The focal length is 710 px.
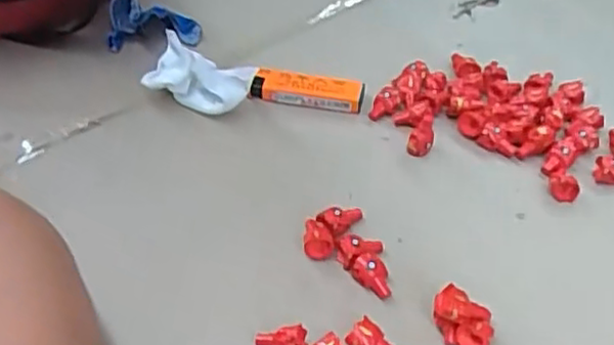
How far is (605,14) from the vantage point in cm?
55.4

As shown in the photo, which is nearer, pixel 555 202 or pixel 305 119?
pixel 555 202

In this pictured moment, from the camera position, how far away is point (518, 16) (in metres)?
0.56

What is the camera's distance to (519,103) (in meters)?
0.47

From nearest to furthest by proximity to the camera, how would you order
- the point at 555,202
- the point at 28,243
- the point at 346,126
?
the point at 28,243, the point at 555,202, the point at 346,126

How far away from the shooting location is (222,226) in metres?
0.43

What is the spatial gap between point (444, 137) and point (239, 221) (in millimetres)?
142

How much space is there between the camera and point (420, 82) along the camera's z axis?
1.568 feet

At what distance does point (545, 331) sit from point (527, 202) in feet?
0.27

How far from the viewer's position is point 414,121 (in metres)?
0.45

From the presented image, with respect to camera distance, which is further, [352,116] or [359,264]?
[352,116]

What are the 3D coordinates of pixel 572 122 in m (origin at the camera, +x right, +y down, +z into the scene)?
(0.171, -0.032, 0.453)

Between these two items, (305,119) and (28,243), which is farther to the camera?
(305,119)

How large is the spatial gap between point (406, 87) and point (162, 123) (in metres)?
0.17

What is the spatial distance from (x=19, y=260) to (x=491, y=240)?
0.25m

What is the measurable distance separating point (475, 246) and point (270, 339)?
0.13 metres

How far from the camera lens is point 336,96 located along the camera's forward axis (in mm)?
468

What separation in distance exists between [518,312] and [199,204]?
0.20 metres

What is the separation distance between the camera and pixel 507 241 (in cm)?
40.7

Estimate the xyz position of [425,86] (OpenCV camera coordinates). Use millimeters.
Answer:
(80, -58, 478)

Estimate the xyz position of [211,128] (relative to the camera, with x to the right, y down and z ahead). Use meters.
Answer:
(-0.064, -0.029, 0.473)

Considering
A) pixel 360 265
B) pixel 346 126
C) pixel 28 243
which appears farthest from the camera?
pixel 346 126

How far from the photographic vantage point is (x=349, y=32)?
676 mm
